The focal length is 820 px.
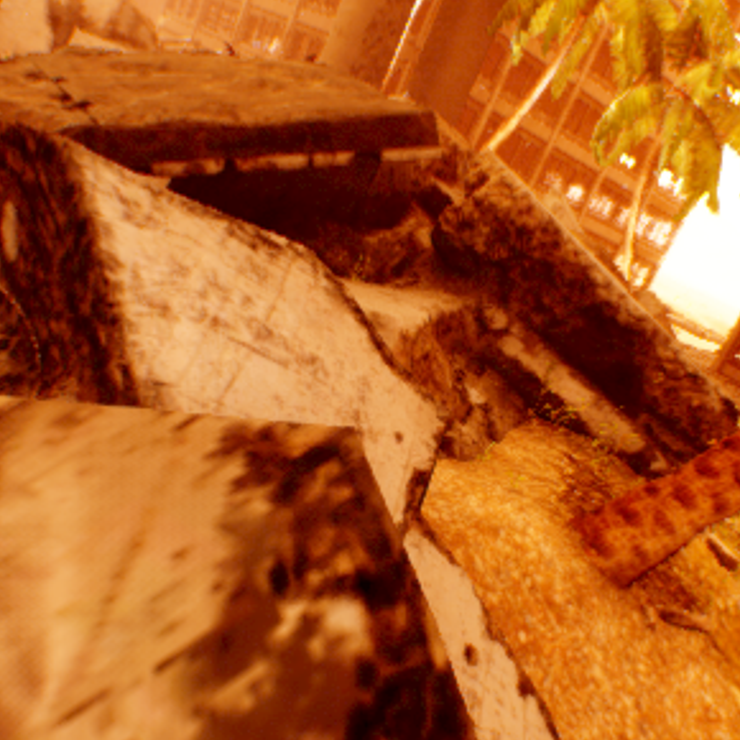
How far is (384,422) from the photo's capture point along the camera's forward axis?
10.1ft

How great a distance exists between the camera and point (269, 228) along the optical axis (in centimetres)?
757

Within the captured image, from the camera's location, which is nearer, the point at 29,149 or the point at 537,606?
the point at 29,149

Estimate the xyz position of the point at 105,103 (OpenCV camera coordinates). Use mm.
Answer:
(-1749, -1771, 5769)

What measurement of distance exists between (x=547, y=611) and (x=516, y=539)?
43 centimetres

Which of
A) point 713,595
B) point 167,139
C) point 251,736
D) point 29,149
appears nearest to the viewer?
point 251,736

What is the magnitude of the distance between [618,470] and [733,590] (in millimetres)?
1286

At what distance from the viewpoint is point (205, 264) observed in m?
2.84

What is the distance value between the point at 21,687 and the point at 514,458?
5227 millimetres

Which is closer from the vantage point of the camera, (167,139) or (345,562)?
(345,562)

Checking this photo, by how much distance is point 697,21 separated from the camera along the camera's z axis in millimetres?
19280

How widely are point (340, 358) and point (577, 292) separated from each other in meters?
4.35

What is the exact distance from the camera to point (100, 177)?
271 cm

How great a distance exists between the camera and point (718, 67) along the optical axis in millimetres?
17974

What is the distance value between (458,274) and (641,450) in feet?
7.24

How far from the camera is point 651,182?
48.5 meters

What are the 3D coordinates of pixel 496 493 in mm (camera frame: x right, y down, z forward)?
(803, 785, 5008)

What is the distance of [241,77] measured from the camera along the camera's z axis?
6855 millimetres

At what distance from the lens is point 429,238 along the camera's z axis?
7.50 metres

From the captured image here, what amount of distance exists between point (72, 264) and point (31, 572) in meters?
1.81

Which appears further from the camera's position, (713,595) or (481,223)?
(481,223)

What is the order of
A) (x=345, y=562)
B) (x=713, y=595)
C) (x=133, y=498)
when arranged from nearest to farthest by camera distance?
(x=345, y=562)
(x=133, y=498)
(x=713, y=595)

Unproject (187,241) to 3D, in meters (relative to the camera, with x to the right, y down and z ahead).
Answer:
(-0.60, -0.42, 2.83)
